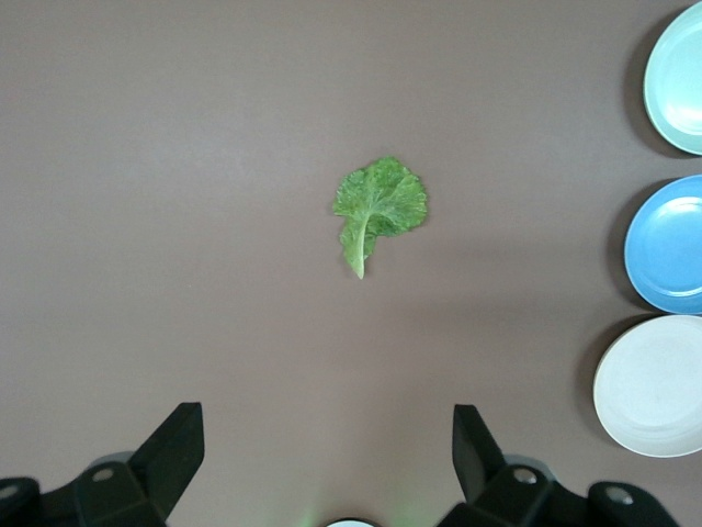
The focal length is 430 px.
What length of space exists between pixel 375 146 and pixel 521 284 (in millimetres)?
296

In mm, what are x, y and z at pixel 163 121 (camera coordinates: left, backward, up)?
(273, -605, 210)

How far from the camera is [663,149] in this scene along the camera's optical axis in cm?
59.0

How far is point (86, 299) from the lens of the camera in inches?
25.86

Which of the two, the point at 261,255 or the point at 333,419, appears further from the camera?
the point at 333,419

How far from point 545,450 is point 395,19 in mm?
687

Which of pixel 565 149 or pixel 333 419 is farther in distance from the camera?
pixel 333 419

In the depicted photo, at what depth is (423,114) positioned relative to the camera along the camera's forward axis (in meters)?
0.593

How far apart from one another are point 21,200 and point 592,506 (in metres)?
0.786

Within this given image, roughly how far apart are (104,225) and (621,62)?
0.771m

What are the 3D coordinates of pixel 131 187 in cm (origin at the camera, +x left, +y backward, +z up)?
(33.0, -62.4, 12.0)

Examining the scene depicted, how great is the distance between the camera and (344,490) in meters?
0.702

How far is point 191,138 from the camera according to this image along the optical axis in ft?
1.997

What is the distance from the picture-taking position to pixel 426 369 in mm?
660

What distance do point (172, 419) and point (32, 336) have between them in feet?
2.306

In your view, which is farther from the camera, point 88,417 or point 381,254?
point 88,417

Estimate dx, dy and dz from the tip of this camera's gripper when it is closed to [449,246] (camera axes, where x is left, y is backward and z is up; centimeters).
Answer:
(-14.9, -46.0, 9.4)

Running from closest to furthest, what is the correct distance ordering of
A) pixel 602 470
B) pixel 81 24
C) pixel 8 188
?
1. pixel 81 24
2. pixel 8 188
3. pixel 602 470

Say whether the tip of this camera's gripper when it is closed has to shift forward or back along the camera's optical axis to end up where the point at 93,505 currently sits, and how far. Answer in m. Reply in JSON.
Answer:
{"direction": "back", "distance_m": 0.068}

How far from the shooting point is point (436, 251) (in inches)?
24.68

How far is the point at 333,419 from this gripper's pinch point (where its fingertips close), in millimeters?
547

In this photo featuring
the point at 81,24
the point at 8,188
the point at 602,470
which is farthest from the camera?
the point at 602,470

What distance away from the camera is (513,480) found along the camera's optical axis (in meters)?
0.105

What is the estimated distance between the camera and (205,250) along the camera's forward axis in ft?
2.091

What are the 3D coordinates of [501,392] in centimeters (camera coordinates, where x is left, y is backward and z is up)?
(-23.1, -66.3, -19.4)

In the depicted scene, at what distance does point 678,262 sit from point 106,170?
0.841 m

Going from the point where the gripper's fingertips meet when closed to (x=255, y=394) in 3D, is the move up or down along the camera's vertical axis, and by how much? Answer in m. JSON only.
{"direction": "down", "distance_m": 0.139}
